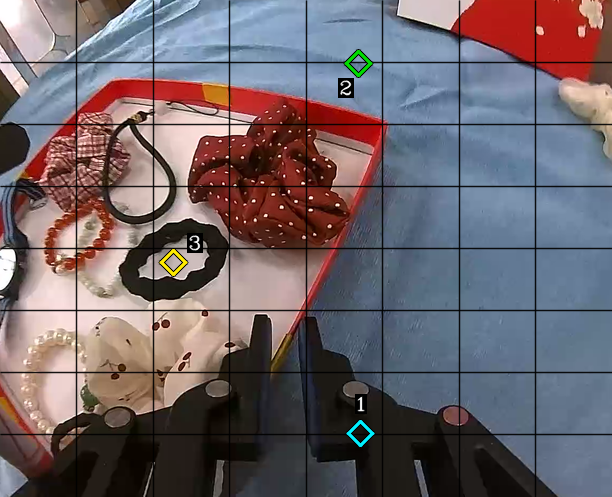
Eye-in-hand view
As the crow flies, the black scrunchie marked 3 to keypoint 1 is 137mm.
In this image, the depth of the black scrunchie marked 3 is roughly 169mm.
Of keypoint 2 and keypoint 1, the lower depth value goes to keypoint 1.
